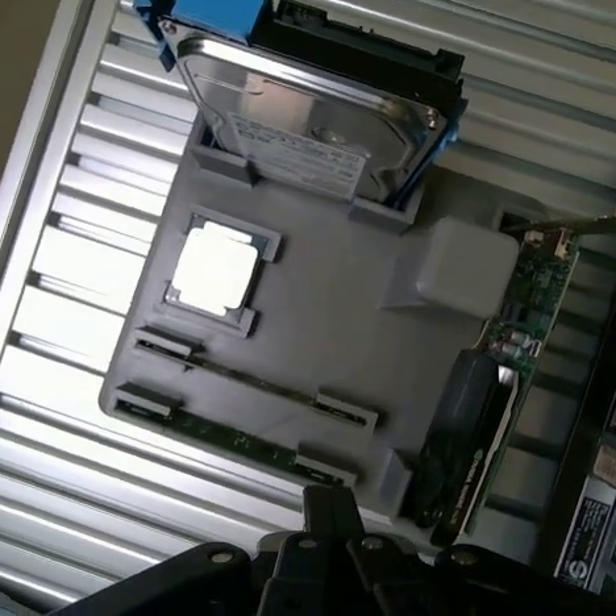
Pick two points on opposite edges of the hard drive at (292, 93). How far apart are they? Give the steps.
Physical size ≈ 10.2 cm
Endpoints: (172, 54), (446, 143)
Size in pixels = sqrt((446 - 172)^2 + (143 - 54)^2) = 288 px
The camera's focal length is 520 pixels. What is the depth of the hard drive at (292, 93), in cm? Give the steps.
Distance from the camera = focal length * physical size / size in pixels = 520 * 10.2 / 288 = 18.4 cm
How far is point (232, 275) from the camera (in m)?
0.299
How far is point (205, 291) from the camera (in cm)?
29.9
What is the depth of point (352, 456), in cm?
30.7
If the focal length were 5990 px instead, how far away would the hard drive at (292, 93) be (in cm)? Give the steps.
Distance from the camera = focal length * physical size / size in pixels = 5990 * 10.2 / 288 = 212.1 cm
